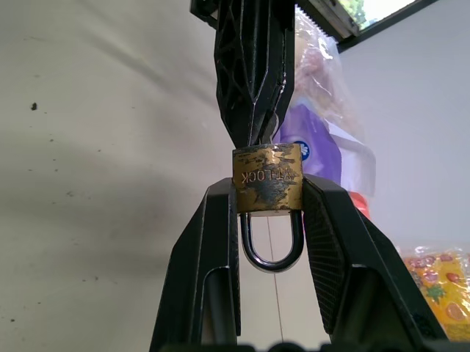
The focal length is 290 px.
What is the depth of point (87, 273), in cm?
15.0
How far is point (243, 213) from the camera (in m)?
0.097
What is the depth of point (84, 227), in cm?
15.8
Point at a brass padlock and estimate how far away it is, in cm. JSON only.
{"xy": [268, 176], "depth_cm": 9.5}
